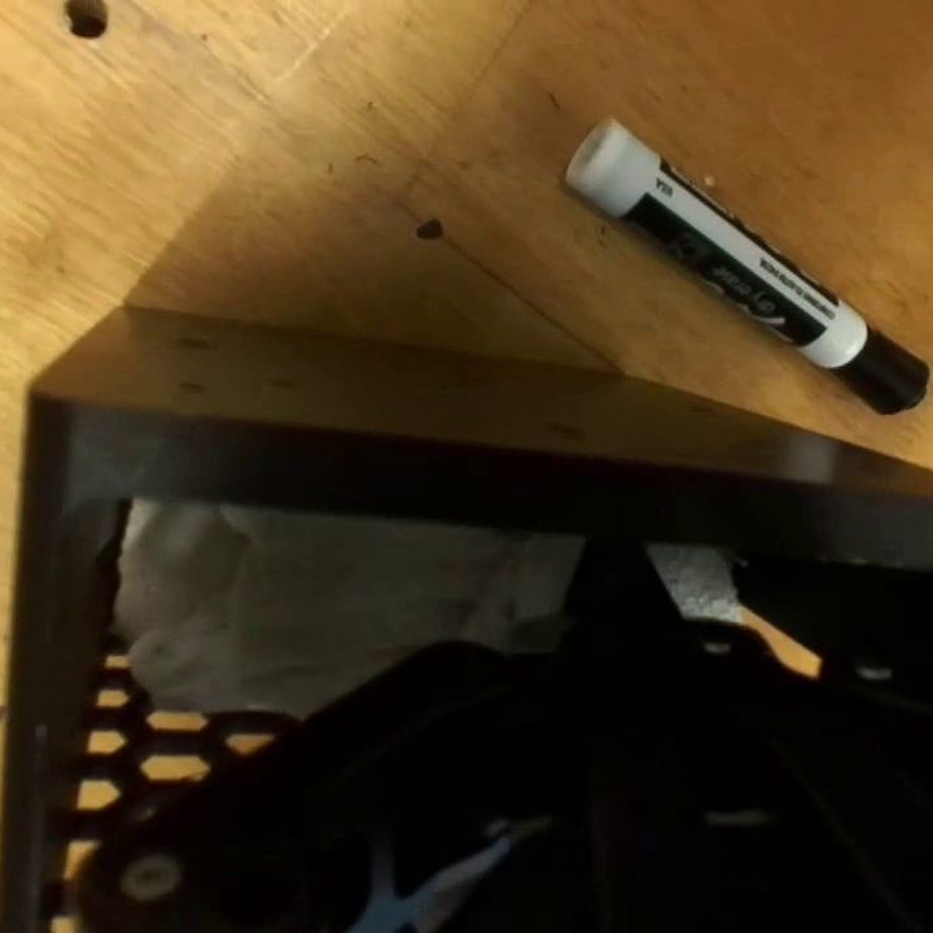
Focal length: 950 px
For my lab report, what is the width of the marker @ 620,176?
1.6 cm.

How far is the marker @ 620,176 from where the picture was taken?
22.8 cm.

